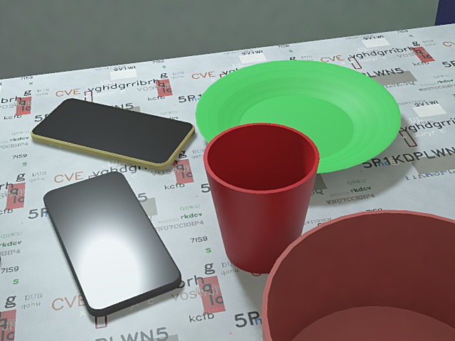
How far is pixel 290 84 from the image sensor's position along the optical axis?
0.724m

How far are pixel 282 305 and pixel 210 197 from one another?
0.186 metres

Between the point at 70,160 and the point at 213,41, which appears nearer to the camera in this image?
the point at 70,160

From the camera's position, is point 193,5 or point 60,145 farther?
point 193,5

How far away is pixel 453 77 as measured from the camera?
74.2 cm

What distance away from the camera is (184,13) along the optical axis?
100.0 cm

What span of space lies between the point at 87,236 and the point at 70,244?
0.016 meters

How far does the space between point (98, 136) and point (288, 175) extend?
0.225 meters

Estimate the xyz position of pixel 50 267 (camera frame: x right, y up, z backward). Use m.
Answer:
(-0.143, -0.079, -0.534)

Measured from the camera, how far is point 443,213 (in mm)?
569

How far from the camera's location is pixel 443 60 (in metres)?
0.772

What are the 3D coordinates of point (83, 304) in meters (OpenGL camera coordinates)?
(-0.110, -0.102, -0.503)

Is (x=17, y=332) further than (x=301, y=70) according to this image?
No

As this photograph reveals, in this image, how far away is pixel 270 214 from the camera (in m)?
0.468

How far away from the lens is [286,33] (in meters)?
1.055

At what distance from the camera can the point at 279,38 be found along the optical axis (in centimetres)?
105.8

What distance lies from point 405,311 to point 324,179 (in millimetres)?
164
